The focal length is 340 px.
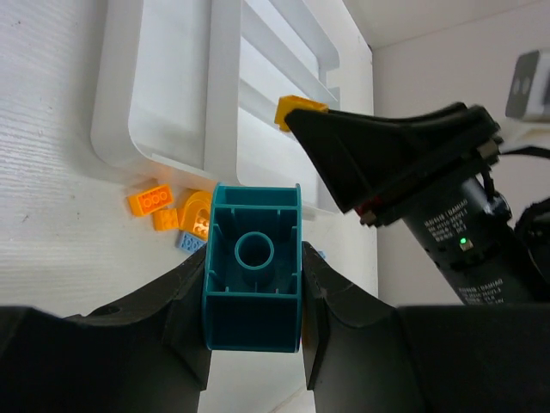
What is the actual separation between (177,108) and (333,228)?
363 mm

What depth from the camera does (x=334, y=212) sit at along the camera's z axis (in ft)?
1.66

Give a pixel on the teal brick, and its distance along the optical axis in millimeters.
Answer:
(252, 293), 111 millimeters

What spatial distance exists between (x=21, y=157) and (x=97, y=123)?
47 millimetres

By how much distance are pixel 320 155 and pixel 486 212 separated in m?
0.11

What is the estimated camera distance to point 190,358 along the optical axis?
0.295 feet

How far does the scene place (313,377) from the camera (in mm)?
90

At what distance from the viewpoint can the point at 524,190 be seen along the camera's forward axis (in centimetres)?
70.4

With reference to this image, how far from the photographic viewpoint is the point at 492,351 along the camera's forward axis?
0.101ft

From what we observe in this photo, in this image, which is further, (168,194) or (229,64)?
(229,64)

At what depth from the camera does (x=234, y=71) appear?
29.5 centimetres

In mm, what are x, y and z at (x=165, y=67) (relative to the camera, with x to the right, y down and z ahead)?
(-91, -117, 273)

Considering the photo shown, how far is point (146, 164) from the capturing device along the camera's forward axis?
22.0 centimetres

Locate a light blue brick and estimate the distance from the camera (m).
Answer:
(189, 242), 0.288 m

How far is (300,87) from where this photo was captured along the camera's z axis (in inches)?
18.79

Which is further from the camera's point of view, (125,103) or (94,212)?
(94,212)

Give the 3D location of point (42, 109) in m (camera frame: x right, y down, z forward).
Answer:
(-0.138, -0.060, 0.196)

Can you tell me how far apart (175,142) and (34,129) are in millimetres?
104

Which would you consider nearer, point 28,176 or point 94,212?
point 28,176
